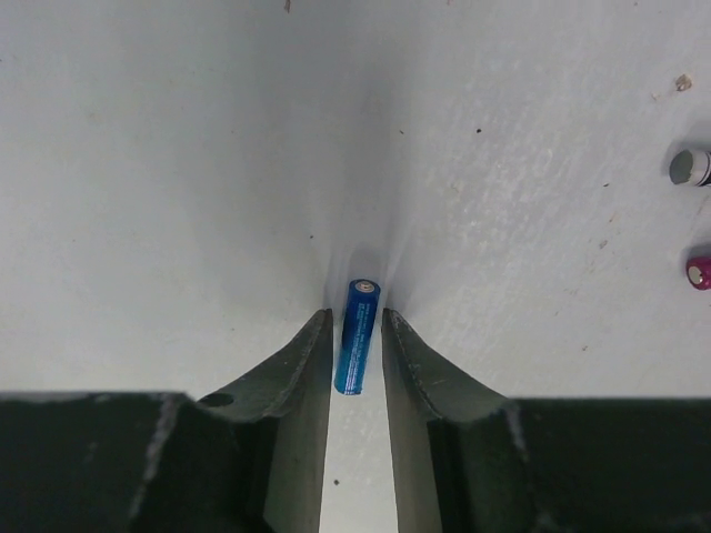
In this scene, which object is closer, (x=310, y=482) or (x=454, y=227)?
(x=310, y=482)

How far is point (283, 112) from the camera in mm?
121

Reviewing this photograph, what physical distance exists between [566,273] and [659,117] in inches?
2.01

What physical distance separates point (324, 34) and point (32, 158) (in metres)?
0.096

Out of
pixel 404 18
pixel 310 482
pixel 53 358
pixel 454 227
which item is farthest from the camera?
pixel 53 358

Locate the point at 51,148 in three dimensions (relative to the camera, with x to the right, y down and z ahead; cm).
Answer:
(-9.2, -3.6, 12.8)

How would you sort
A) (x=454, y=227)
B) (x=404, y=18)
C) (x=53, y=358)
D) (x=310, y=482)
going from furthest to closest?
(x=53, y=358)
(x=454, y=227)
(x=404, y=18)
(x=310, y=482)

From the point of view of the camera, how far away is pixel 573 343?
15.4cm

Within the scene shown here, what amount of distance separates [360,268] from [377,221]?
0.056 feet

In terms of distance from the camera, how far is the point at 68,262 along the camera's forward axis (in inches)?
5.73

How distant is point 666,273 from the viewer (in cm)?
13.9

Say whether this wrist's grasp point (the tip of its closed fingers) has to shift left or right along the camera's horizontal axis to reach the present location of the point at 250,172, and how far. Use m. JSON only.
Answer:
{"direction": "left", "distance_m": 0.031}

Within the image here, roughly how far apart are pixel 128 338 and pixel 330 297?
0.078 meters

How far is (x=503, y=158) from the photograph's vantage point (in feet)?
0.408

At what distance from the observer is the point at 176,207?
13.5 cm

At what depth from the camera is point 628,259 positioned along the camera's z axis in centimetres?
13.7

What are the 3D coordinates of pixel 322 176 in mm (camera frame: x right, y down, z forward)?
(-11, -28, 129)

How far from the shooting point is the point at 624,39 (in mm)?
109

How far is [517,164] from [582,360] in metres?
0.080

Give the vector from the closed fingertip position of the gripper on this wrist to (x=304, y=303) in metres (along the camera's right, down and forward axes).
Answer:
(-0.018, -0.005, 0.000)

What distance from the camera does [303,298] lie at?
0.148 meters

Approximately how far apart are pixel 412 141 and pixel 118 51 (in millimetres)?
83

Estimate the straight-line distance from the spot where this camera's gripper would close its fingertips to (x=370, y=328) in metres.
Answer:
0.006

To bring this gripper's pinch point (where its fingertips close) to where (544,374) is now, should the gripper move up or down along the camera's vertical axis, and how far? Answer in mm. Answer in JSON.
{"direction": "down", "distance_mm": 22}

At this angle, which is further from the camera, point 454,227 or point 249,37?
point 454,227

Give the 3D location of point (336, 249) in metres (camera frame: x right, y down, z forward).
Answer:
(-0.008, -0.006, 0.140)

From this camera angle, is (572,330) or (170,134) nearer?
(170,134)
